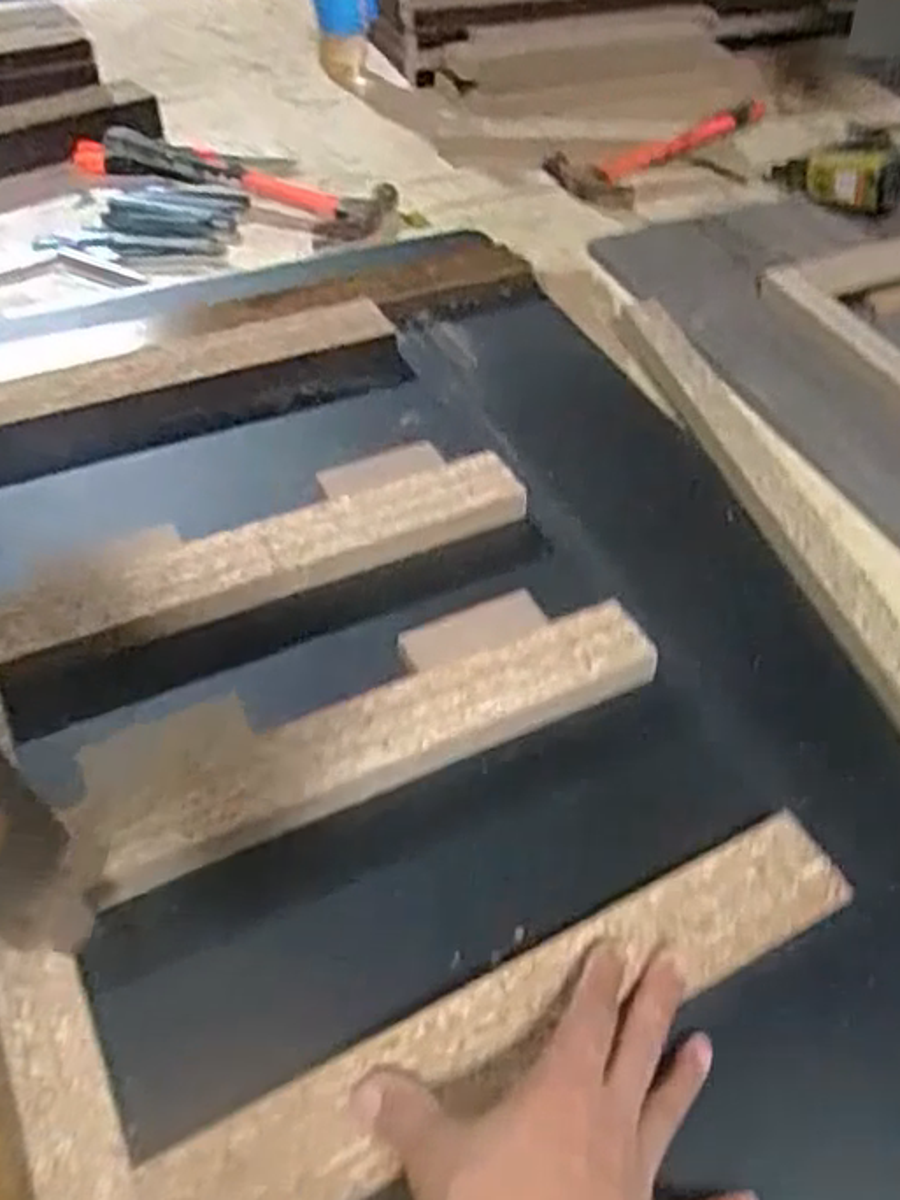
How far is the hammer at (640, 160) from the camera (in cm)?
108.9
